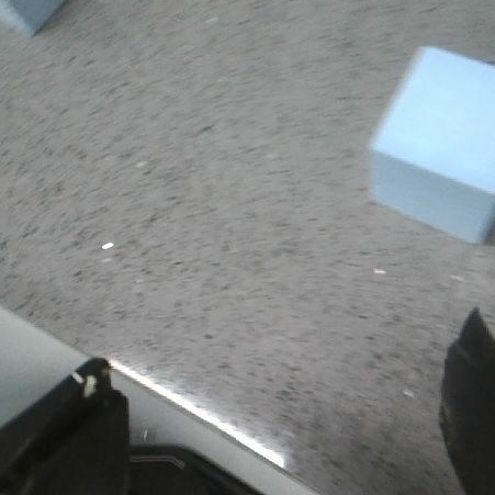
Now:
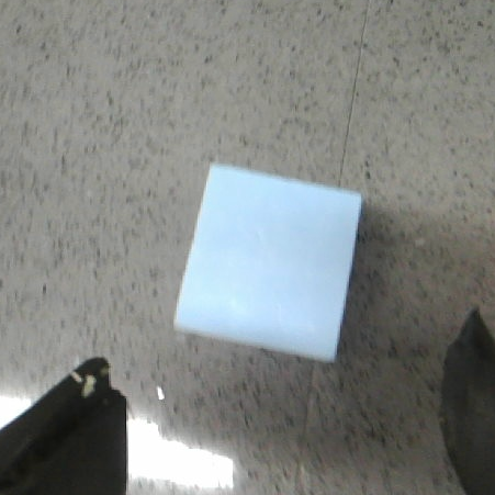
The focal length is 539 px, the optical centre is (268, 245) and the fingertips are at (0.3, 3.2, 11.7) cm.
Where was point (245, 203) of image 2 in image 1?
[449, 77]
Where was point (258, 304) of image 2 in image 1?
[443, 146]
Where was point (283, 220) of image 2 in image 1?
[478, 93]
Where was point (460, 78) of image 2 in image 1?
out of view
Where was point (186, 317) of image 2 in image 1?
[383, 146]
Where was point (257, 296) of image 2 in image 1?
[443, 141]
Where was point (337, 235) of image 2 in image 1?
out of view
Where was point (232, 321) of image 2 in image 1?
[418, 154]
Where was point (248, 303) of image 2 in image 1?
[435, 144]
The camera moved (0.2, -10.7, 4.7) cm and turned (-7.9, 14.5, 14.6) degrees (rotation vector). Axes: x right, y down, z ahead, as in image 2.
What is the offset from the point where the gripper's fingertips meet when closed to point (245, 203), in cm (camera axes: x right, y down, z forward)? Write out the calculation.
Match in image 1: (449, 77)
Lens distortion: small
Without the rotation = (449, 77) rotated by (7.9, -14.5, -14.6) degrees = (256, -24)
Parallax in y = -24 − 203 = -227 px
Pixels from centre = -24 − 245 = -269 px
Depth = (focal length × move down − pixels from centre × move ahead) ÷ parallax = (539 × (-10.7) − (-269) × 4.7) ÷ (-227) = (-5767.3 − (-1264.3)) ÷ (-227) = -4503 ÷ (-227) = 19.8 cm
Right of the camera = (x − centre x) × depth ÷ focal length = (245 − 268) × 19.8 ÷ 539 = -0.8 cm
Down from the camera = (y − centre y) × depth ÷ focal length = (203 − 245) × 19.8 ÷ 539 = -1.5 cm
From the fingertips = (right, down, depth) − fingertips = (-0.8, -1.5, 19.8) − (0.3, 3.2, 11.7) = (-1.1, -4.7, 8.1) cm
Between the fingers? no
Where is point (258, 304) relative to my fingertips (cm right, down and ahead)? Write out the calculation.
Match in image 1: (443, 146)
Lens distortion: small
Without the rotation = (443, 146) rotated by (7.9, -14.5, -14.6) degrees = (267, 49)
Parallax in y = 49 − 304 = -255 px
Pixels from centre = 49 − 245 = -196 px
Depth = (focal length × move down − pixels from centre × move ahead) ÷ parallax = (539 × (-10.7) − (-196) × 4.7) ÷ (-255) = (-5767.3 − (-921.2)) ÷ (-255) = -4846.1 ÷ (-255) = 19.0 cm
Right of the camera = (x − centre x) × depth ÷ focal length = (258 − 268) × 19.0 ÷ 539 = -0.4 cm
Down from the camera = (y − centre y) × depth ÷ focal length = (304 − 245) × 19.0 ÷ 539 = 2.1 cm
From the fingertips = (right, down, depth) − fingertips = (-0.4, 2.1, 19.0) − (0.3, 3.2, 11.7) = (-0.7, -1.1, 7.3) cm
Between the fingers? no
